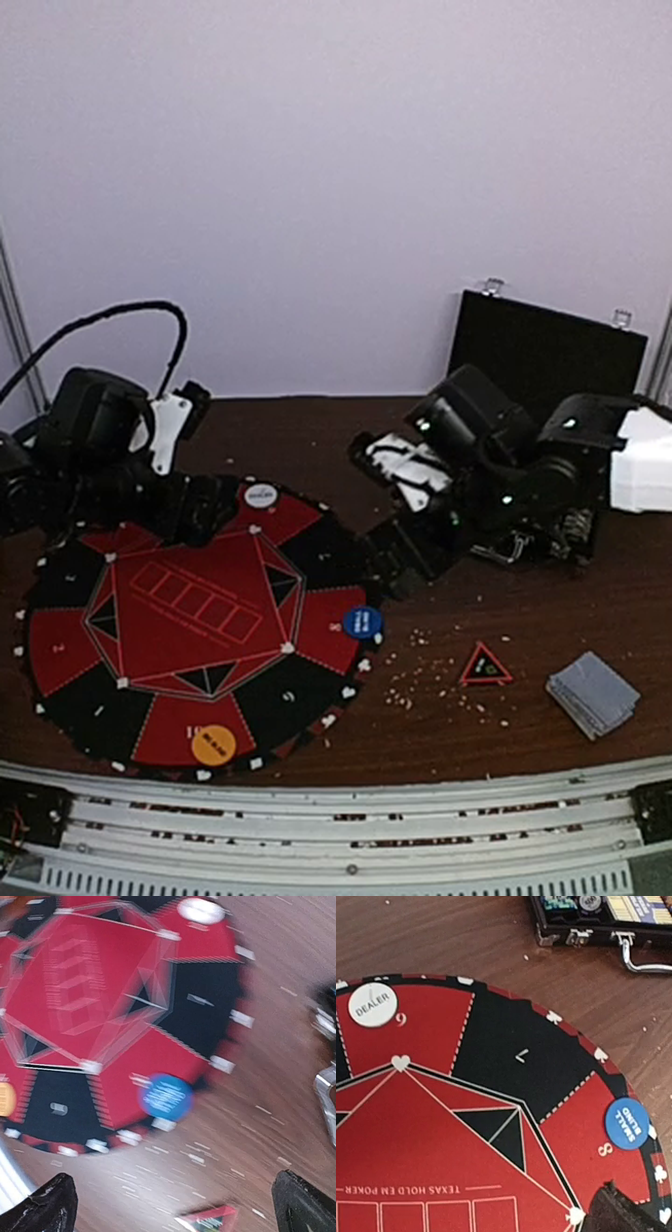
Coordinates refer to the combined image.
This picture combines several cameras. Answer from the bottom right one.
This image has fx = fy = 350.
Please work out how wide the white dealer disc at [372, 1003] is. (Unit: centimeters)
4.8 centimeters
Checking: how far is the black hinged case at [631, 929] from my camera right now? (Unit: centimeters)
35.3 centimeters
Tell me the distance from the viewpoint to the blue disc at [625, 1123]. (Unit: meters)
0.283 meters
